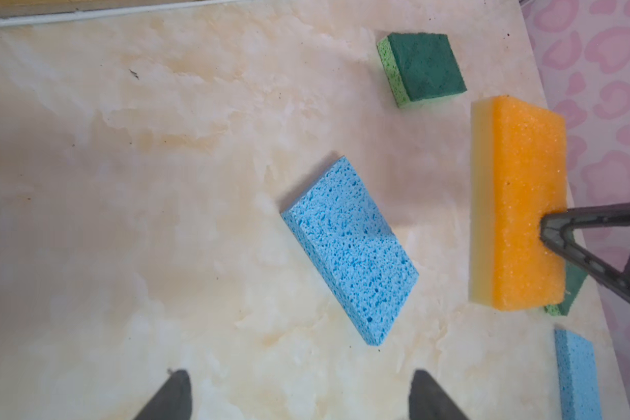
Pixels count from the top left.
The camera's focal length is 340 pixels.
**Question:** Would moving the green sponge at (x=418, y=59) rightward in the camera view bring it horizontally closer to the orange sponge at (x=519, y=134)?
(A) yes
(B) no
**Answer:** A

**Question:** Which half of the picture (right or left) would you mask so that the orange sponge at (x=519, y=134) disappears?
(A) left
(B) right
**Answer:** B

